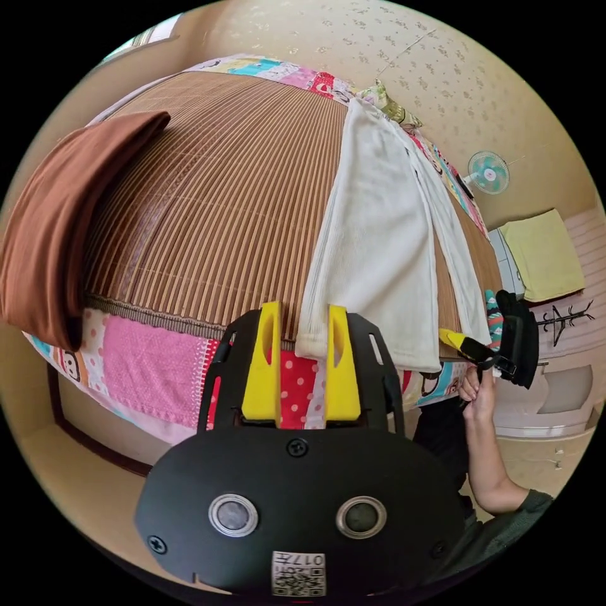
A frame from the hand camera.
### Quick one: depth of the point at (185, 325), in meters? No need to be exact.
0.18m.

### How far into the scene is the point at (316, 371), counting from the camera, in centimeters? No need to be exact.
23cm.

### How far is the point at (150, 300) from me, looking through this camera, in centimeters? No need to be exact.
16cm.

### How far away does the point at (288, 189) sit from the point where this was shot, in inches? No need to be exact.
10in.

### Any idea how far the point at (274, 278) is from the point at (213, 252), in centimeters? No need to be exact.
9cm.

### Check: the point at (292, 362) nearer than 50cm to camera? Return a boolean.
True

